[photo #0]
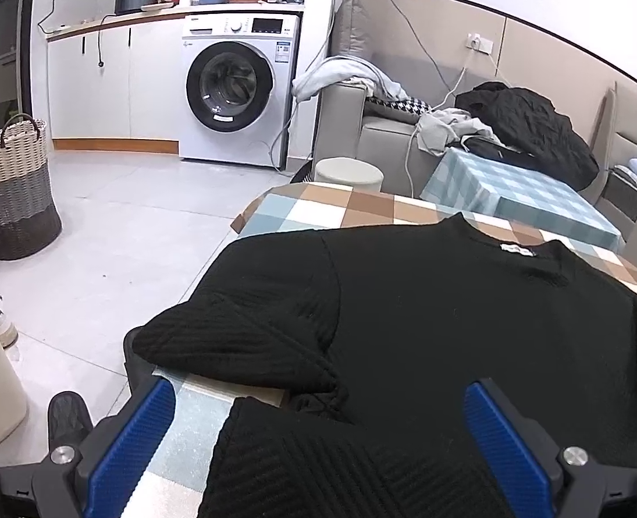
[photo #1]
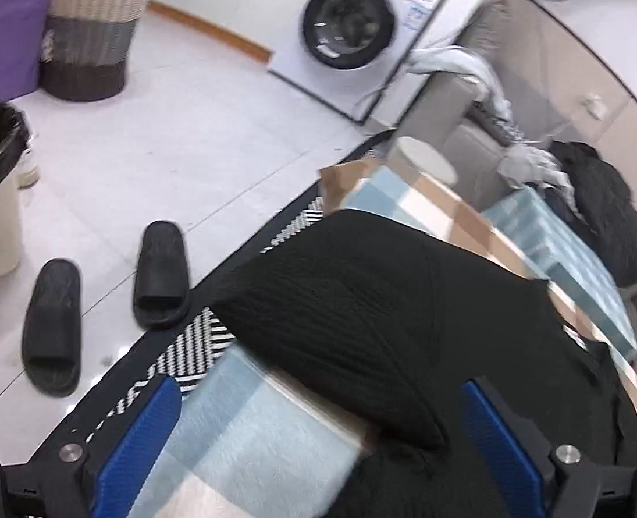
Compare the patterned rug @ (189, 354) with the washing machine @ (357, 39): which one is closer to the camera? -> patterned rug
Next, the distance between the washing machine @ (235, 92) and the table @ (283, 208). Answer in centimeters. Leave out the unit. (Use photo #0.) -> 182
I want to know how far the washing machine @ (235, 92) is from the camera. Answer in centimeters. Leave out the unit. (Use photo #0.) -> 202
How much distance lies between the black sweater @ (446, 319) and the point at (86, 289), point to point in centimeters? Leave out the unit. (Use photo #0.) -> 119
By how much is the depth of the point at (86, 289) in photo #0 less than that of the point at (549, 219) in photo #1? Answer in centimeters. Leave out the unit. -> 17
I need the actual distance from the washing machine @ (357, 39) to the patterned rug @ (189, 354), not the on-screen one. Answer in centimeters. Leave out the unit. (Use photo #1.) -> 190
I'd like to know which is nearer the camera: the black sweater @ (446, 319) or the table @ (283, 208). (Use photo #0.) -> black sweater
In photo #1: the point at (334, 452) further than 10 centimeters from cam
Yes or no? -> Yes.
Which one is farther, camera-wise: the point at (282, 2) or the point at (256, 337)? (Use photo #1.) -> point at (282, 2)
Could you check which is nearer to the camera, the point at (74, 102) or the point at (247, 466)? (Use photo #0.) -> point at (247, 466)
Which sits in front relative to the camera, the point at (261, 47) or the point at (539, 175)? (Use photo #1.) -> point at (539, 175)
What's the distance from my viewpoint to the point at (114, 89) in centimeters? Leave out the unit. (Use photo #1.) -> 120
